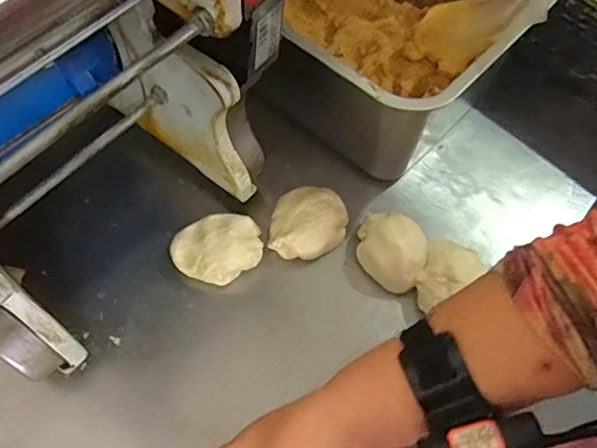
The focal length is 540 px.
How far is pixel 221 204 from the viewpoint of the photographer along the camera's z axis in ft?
1.916

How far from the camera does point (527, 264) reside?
0.317m

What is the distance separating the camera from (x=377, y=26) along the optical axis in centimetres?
62.5

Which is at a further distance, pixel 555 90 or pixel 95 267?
pixel 555 90

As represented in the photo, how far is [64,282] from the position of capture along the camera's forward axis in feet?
1.712

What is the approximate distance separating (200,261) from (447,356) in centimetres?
25.9

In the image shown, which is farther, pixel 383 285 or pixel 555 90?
pixel 555 90

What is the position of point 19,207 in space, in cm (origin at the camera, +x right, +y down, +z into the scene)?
(-21.8, -1.3, 42.1)

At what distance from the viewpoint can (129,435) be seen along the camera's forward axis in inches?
17.85

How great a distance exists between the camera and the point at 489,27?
514mm

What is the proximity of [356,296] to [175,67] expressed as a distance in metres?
0.264

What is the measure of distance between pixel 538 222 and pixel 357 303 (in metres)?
0.215

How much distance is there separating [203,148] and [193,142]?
1.4 centimetres

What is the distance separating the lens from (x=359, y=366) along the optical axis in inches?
13.90

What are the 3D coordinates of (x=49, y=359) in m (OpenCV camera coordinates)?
(-0.198, 0.108, 0.429)

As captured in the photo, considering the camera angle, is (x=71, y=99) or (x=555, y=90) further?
(x=555, y=90)

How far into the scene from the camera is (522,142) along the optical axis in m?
0.609

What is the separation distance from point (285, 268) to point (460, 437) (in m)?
0.261

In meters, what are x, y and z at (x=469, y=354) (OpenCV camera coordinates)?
(0.102, 0.078, 0.318)

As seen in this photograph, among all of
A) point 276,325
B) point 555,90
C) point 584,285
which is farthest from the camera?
point 555,90

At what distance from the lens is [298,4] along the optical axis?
68.1 centimetres

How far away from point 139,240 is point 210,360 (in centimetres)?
14.4

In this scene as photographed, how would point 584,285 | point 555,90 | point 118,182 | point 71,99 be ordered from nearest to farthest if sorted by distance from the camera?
point 584,285 → point 71,99 → point 118,182 → point 555,90
